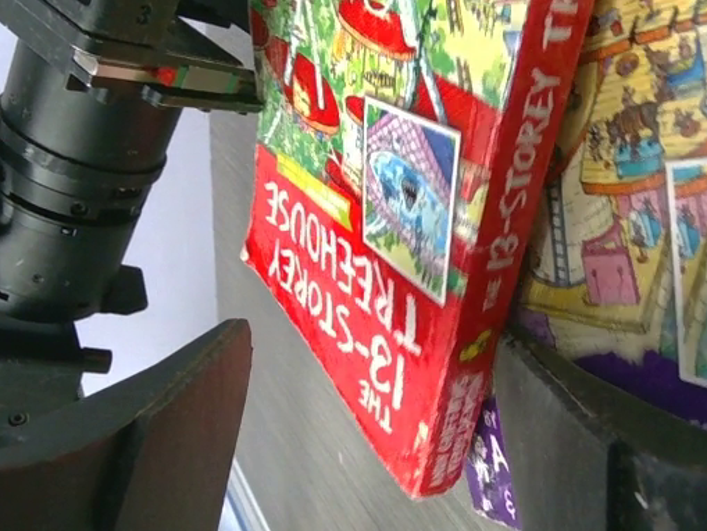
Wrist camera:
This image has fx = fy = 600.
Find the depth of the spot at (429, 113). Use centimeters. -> 12.6 centimeters
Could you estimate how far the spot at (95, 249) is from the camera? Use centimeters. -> 22.6 centimeters
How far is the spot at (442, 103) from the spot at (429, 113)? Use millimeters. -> 5 millimeters
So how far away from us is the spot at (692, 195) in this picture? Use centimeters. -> 9.6 centimeters
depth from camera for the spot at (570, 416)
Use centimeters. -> 8.9 centimeters
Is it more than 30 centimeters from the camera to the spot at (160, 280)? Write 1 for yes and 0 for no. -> 1
